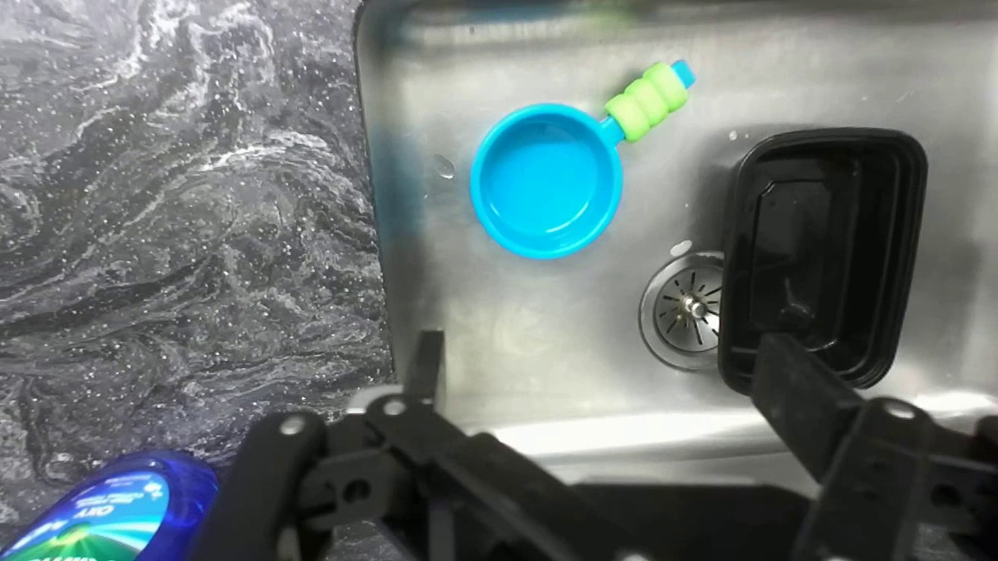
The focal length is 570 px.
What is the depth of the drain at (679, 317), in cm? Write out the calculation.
Actual size ≈ 10.6 cm
Edges: (677, 367), (683, 257)
Apparent size = √((683 − 677)² + (367 − 257)²) = 110 px
Depth = focal length × actual size / apparent size = 570 × 10.6 / 110 = 54.9 cm
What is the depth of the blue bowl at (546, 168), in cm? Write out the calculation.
Actual size ≈ 11.7 cm
Edges: (543, 258), (548, 104)
Apparent size = √((548 − 543)² + (258 − 104)²) = 154 px
Depth = focal length × actual size / apparent size = 570 × 11.7 / 154 = 43.3 cm
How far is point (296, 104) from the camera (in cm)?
32.5
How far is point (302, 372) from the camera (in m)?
0.367
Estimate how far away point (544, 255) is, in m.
0.454
